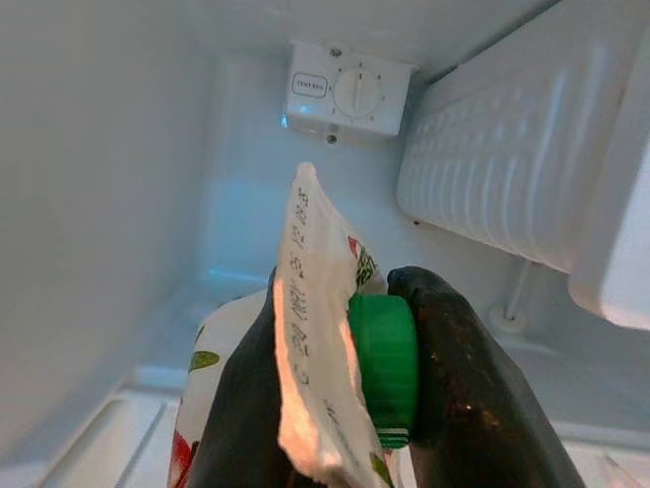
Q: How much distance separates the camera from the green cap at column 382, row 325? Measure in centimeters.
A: 7.1
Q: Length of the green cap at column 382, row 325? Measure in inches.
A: 1.0
